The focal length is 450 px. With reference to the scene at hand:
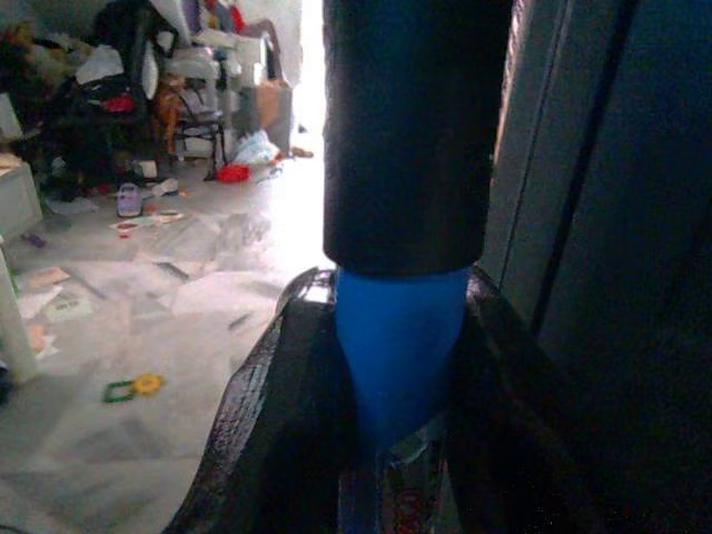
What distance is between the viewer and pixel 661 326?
501mm

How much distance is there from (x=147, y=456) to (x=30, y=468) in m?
0.22

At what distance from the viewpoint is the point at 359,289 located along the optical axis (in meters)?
0.06

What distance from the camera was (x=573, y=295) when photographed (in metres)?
0.54

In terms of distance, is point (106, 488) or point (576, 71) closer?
point (576, 71)

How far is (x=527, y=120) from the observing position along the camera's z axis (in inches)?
18.58

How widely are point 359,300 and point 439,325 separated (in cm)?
1.2

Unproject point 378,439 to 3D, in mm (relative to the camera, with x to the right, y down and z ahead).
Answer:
(3, 28, 70)

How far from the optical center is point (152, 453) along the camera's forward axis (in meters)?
0.99

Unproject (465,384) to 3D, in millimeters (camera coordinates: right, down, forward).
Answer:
(16, 18, 67)

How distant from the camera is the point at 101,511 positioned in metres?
0.86

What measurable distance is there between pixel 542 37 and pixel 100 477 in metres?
1.08

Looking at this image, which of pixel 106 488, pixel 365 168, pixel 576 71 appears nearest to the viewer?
pixel 365 168

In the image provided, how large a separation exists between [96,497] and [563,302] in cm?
92.9

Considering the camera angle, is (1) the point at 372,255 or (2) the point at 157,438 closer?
(1) the point at 372,255

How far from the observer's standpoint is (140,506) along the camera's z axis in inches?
34.46

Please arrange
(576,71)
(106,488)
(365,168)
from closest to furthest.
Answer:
(365,168) → (576,71) → (106,488)

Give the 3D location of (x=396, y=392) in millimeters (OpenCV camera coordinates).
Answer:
(6, 19, 68)

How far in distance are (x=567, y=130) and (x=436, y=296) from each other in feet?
1.60

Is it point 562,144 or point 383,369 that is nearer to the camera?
point 383,369

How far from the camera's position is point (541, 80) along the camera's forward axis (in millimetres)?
454

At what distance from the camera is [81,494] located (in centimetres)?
89.2
